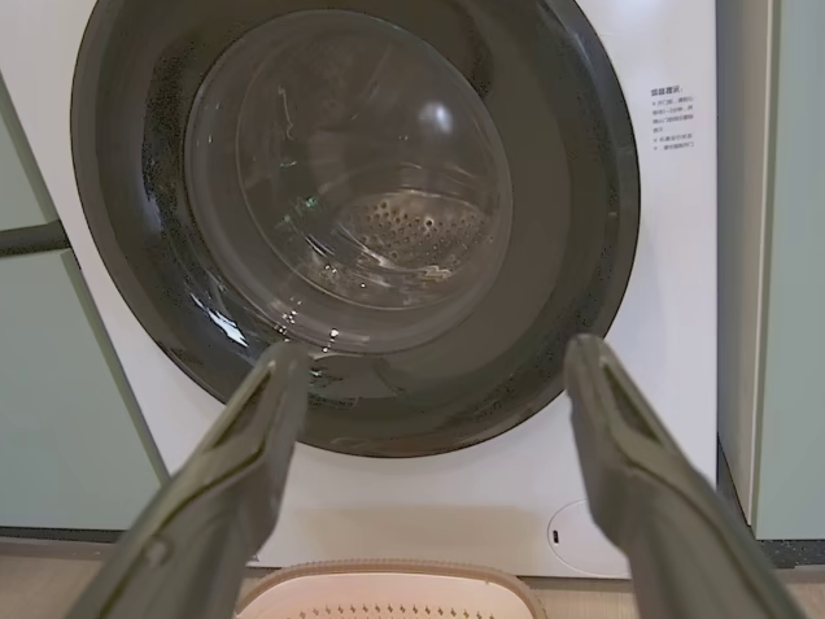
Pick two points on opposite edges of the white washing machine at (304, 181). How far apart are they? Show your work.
True size ≈ 59.3 cm
Edges: (46, 181), (714, 181)
Size in the image = 714 − 46 = 668 px
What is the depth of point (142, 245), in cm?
58.6
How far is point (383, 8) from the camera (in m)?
0.459
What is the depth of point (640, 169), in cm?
45.4
